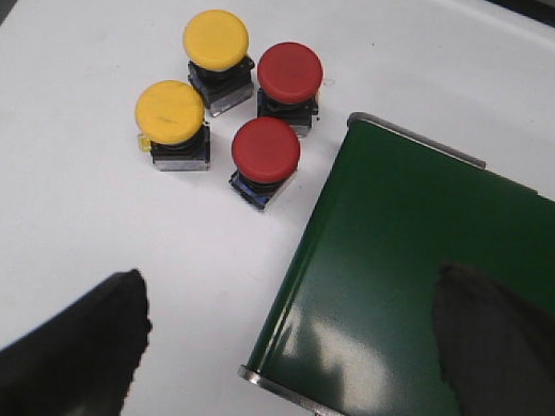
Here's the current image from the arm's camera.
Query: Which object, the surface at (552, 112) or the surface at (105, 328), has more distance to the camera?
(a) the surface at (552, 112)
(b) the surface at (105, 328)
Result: a
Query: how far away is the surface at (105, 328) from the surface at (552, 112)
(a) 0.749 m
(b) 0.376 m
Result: b
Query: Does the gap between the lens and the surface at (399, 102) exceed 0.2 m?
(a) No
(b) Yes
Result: b
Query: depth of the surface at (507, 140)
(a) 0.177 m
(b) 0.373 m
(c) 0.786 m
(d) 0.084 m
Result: b
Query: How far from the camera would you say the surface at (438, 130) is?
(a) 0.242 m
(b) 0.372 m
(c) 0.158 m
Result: b
